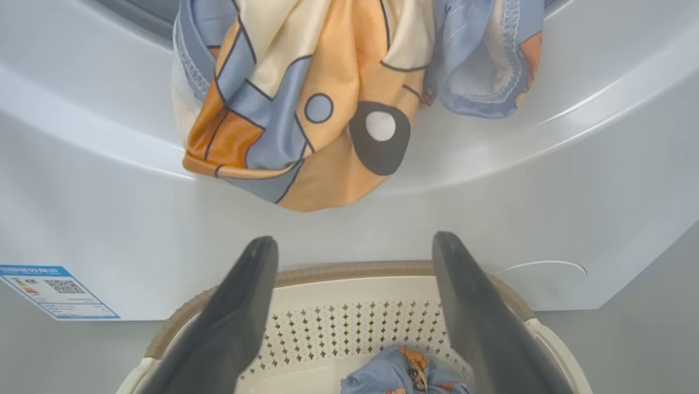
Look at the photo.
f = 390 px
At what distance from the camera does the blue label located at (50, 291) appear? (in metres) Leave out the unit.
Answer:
0.364
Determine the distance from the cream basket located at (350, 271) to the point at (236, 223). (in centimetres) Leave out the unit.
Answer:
10.0
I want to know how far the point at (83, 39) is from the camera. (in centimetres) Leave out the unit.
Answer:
19.5
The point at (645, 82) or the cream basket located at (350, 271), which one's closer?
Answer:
point at (645, 82)
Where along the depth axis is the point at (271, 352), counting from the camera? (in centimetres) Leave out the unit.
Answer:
39.3
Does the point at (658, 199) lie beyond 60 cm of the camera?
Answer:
No.
